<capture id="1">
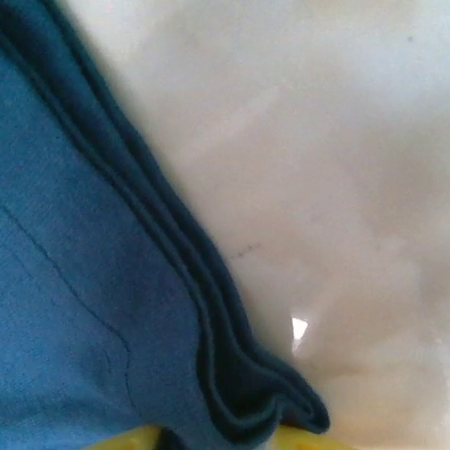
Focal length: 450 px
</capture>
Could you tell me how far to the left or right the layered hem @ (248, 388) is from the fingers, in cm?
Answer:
0.6 cm to the right
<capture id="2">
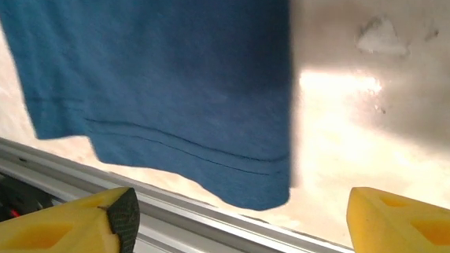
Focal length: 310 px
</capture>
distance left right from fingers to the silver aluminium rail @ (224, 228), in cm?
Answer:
1.0 cm to the left
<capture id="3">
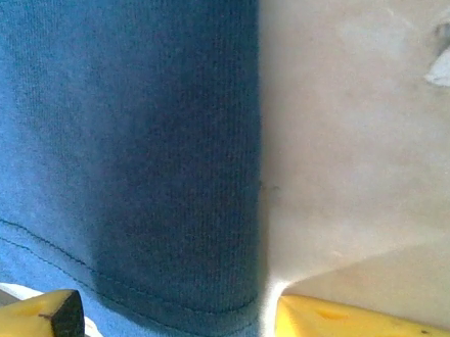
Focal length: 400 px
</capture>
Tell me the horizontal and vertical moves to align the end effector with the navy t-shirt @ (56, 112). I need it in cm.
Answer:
2.6 cm to the left and 4.4 cm up
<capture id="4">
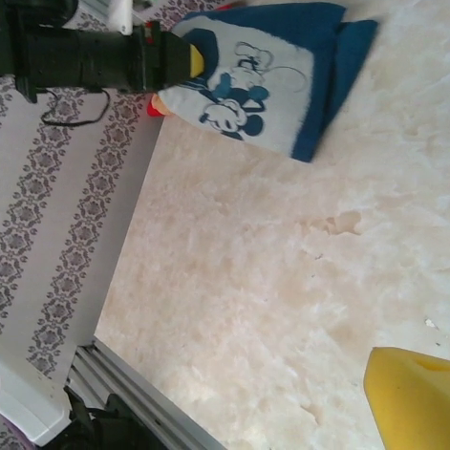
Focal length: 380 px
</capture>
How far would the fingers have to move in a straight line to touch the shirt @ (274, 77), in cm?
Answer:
about 42.4 cm
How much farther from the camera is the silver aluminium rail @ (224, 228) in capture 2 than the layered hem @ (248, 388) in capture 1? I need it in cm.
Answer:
9.4 cm
